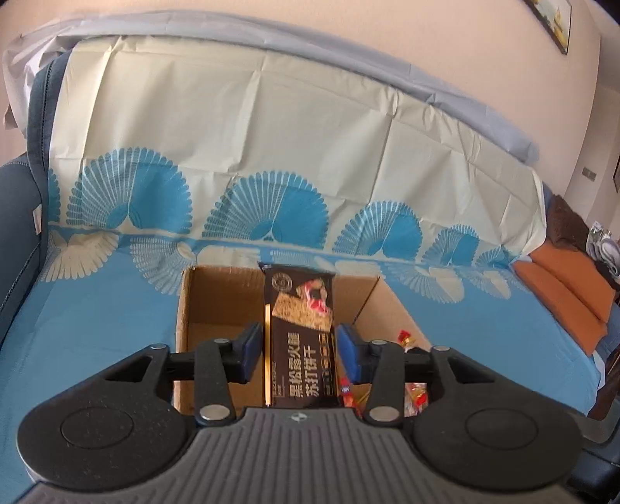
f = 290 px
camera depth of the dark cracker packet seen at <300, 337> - 14.8 centimetres
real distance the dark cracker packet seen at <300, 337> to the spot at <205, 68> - 52.4 centimetres
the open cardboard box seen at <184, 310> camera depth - 27.0 centimetres
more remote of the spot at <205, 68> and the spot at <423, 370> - the spot at <205, 68>
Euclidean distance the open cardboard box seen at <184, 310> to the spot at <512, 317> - 88.1 centimetres
